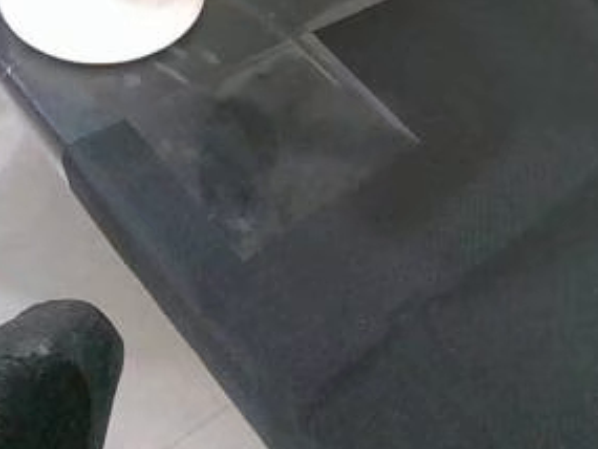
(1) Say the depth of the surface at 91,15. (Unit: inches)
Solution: Close to 9.0in.
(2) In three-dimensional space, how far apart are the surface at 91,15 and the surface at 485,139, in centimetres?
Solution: That's roughly 11.2cm.
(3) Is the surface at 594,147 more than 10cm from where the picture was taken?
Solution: yes
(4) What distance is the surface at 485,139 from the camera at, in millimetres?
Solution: I'd say 233mm.
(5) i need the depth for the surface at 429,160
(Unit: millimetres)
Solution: Estimated at 229mm.
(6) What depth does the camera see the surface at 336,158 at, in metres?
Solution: It's roughly 0.228m from the lens.
